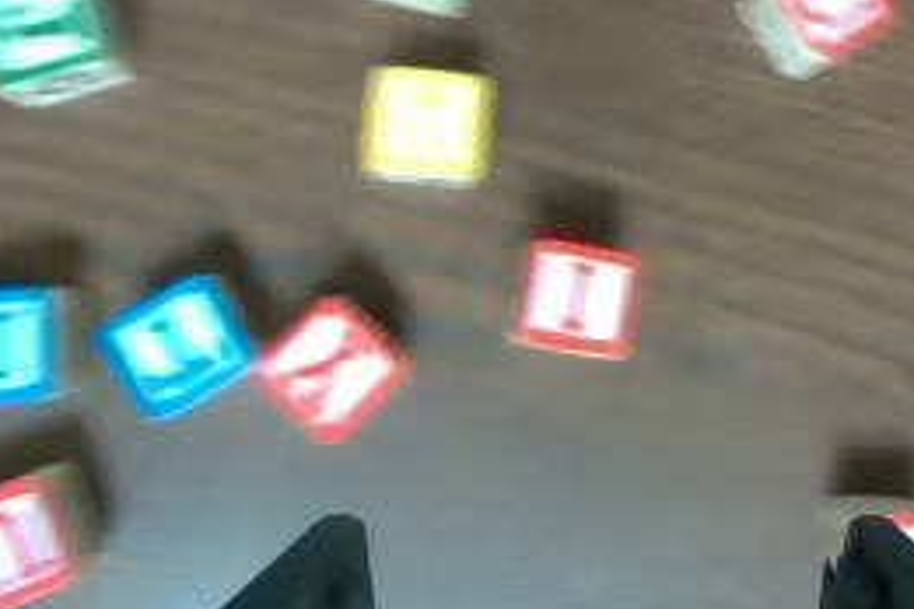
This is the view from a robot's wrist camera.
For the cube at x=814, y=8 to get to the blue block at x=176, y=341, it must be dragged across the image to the left.
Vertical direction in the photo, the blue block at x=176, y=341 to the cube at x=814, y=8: up.
